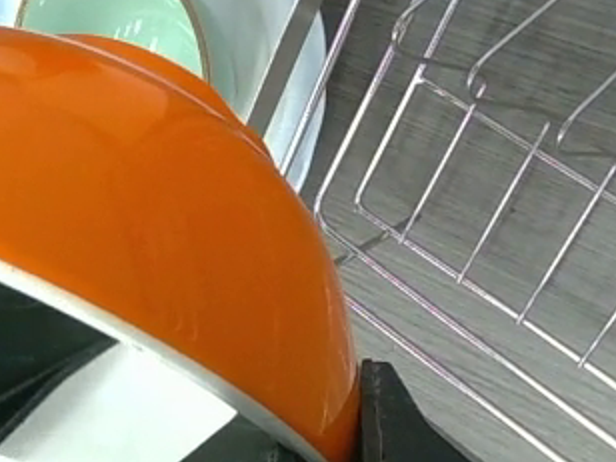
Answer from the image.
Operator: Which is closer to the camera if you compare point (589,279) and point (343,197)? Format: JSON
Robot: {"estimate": "point (589,279)"}
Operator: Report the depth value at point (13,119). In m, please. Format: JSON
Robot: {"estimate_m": 0.090}
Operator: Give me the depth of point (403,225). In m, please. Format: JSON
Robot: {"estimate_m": 0.362}
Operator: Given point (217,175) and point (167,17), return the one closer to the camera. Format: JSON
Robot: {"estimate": "point (217,175)"}
